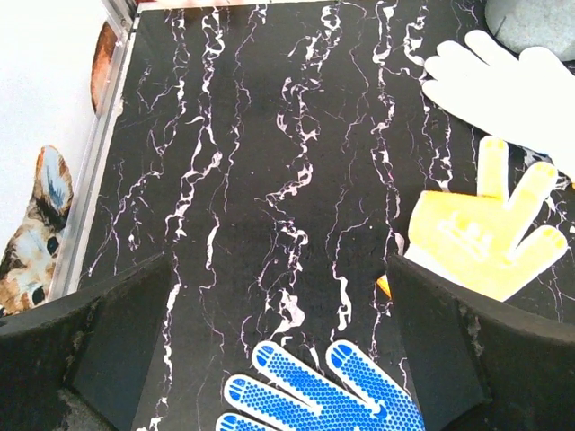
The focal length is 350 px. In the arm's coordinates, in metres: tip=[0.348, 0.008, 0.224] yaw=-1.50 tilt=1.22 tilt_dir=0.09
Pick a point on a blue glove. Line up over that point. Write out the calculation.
Blue glove: pixel (318, 406)
Spot straight below the gripper: (298, 312)
Error right in the picture ≈ 0.018 m
Error up in the picture ≈ -0.083 m
Picture right, in the arm's axes = (cos(yaw), sin(yaw)) = (cos(-1.50), sin(-1.50)) = (0.071, -0.997)
Picture up, in the arm's axes = (-sin(yaw), cos(yaw)) = (0.997, 0.071)
Move = error right × picture right + error up × picture up = 0.018 × (0.071, -0.997) + (-0.083) × (0.997, 0.071) = (-0.081, -0.024) m
Target = tip + move = (0.348, 0.008) + (-0.081, -0.024) = (0.267, -0.016) m
Length of the move = √((-0.081)² + (-0.024)²) = 0.084 m
Already lined up (within 0.02 m)? 0.084 ≥ 0.02, so no
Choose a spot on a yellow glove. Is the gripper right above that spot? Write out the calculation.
Yellow glove: pixel (465, 237)
Spot straight below the gripper: (298, 312)
Error right in the picture ≈ 0.160 m
Error up in the picture ≈ 0.063 m
Picture right, in the arm's axes = (cos(yaw), sin(yaw)) = (cos(-1.50), sin(-1.50)) = (0.071, -0.997)
Picture up, in the arm's axes = (-sin(yaw), cos(yaw)) = (0.997, 0.071)
Move = error right × picture right + error up × picture up = 0.160 × (0.071, -0.997) + 0.063 × (0.997, 0.071) = (0.074, -0.155) m
Target = tip + move = (0.348, 0.008) + (0.074, -0.155) = (0.422, -0.147) m
Length of the move = √(0.074² + (-0.155)²) = 0.172 m
Lined up (within 0.02 m)? 0.172 ≥ 0.02, so no
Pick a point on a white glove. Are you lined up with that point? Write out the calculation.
White glove: pixel (519, 101)
Spot straight below the gripper: (298, 312)
Error right in the picture ≈ 0.250 m
Error up in the picture ≈ 0.223 m
Picture right, in the arm's axes = (cos(yaw), sin(yaw)) = (cos(-1.50), sin(-1.50)) = (0.071, -0.997)
Picture up, in the arm's axes = (-sin(yaw), cos(yaw)) = (0.997, 0.071)
Move = error right × picture right + error up × picture up = 0.250 × (0.071, -0.997) + 0.223 × (0.997, 0.071) = (0.240, -0.233) m
Target = tip + move = (0.348, 0.008) + (0.240, -0.233) = (0.588, -0.225) m
Length of the move = √(0.240² + (-0.233)²) = 0.334 m
Lined up (within 0.02 m)? 0.334 ≥ 0.02, so no
